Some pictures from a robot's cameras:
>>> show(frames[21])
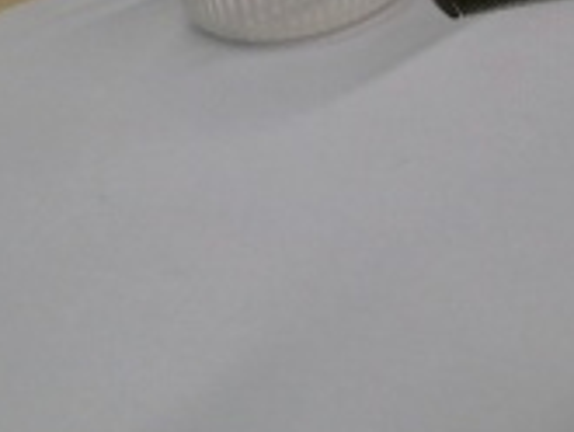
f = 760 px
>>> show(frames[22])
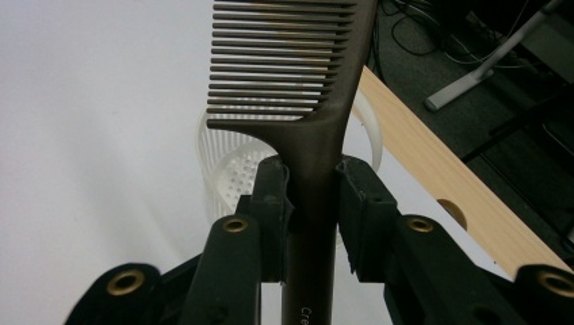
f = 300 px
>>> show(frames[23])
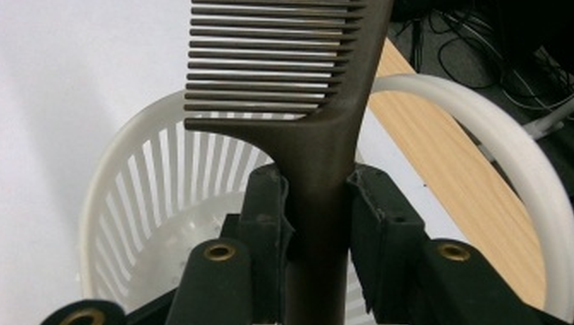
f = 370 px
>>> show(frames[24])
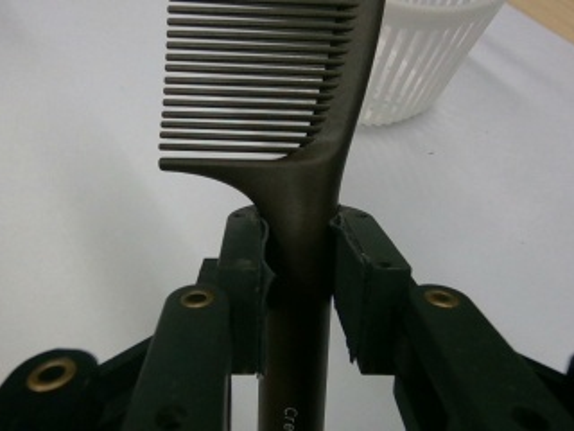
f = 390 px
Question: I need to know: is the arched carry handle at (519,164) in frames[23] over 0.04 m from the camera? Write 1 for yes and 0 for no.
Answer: 1

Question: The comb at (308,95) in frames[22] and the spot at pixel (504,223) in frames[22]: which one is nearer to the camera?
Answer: The comb at (308,95) in frames[22]

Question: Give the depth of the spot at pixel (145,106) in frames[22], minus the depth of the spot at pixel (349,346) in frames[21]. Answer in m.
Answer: 0.096 m

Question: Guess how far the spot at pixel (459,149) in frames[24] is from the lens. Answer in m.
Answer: ~0.258 m

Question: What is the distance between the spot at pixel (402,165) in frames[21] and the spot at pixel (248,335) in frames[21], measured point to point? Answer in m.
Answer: ~0.094 m

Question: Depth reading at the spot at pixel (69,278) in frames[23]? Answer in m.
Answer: ~0.168 m

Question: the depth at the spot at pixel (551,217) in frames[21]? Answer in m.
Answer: ~0.243 m

